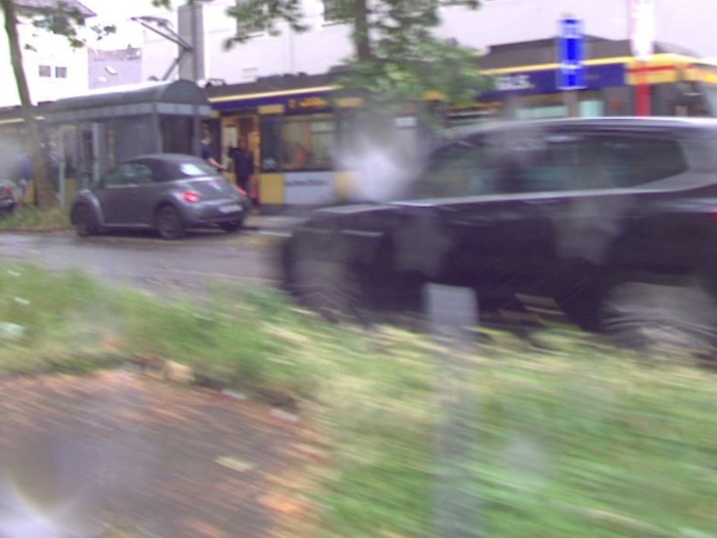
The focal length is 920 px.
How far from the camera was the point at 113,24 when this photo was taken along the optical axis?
2047cm

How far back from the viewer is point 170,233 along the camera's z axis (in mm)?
16081

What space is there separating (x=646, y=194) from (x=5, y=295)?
4.81 metres

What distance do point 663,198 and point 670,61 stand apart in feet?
31.7

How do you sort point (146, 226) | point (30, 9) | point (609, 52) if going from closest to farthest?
point (609, 52) → point (146, 226) → point (30, 9)

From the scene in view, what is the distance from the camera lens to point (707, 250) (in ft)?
19.0

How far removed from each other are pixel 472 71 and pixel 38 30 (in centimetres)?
1128

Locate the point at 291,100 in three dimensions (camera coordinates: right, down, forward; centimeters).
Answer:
(-145, -352, 1954)

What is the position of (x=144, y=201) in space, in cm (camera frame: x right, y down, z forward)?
(-384, -119, 1638)

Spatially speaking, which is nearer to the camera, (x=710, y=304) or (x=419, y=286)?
(x=710, y=304)

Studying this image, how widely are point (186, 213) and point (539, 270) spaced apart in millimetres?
10108

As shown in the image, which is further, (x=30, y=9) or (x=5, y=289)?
(x=30, y=9)

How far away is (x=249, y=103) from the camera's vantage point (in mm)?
20293

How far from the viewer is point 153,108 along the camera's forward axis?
19178 millimetres

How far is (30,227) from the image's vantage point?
19.3 m

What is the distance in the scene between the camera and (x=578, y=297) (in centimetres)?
628

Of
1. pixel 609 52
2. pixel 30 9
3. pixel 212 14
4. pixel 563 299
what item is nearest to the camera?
pixel 563 299

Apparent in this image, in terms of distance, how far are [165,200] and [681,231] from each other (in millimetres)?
11696

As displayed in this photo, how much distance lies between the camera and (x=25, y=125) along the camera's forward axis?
19659 mm

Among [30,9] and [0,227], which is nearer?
[0,227]

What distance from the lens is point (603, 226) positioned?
6147 mm

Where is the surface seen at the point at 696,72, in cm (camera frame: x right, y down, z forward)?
(530, -302, 1454)

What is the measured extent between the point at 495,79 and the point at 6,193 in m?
8.55
